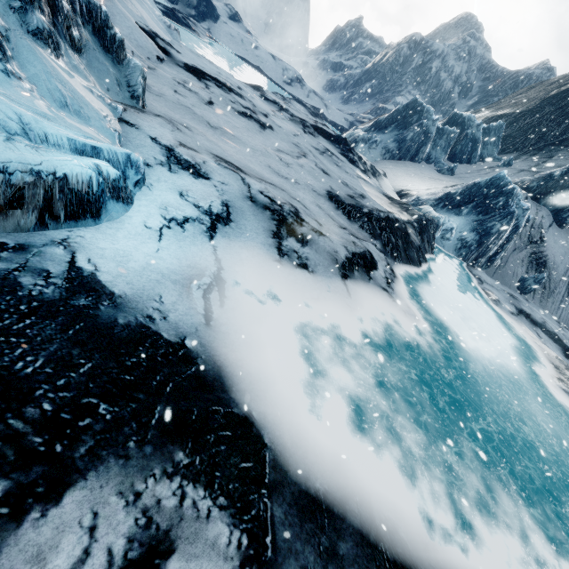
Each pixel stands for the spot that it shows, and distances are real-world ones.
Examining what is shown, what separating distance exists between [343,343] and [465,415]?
11.9 ft

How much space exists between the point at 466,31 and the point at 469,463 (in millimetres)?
110671

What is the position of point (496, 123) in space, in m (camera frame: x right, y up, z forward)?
(25.92, 19.73, 34.78)

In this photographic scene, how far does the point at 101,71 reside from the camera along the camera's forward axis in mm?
6551

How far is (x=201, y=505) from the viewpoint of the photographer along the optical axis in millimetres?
2256

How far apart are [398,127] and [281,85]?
2000 cm

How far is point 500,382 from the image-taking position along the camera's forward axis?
916 cm

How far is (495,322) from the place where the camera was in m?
14.1

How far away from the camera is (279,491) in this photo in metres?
2.87

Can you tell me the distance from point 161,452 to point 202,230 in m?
3.92

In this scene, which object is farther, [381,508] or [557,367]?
[557,367]

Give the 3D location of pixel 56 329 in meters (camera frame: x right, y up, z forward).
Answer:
(-2.00, -0.39, 2.50)

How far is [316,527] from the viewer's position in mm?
2824

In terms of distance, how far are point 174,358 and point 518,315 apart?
19.9 metres

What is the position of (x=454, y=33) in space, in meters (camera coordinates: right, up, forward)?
(47.65, 70.29, 79.62)

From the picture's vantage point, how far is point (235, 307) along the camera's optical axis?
4.66 m

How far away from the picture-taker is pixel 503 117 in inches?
1435

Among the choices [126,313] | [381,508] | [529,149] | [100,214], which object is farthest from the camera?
[529,149]

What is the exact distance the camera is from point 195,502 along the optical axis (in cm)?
224

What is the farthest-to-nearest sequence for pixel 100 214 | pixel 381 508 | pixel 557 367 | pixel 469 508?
1. pixel 557 367
2. pixel 469 508
3. pixel 100 214
4. pixel 381 508

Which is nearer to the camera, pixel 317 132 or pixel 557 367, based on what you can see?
pixel 557 367

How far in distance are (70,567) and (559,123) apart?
51650mm

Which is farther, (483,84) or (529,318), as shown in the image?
(483,84)
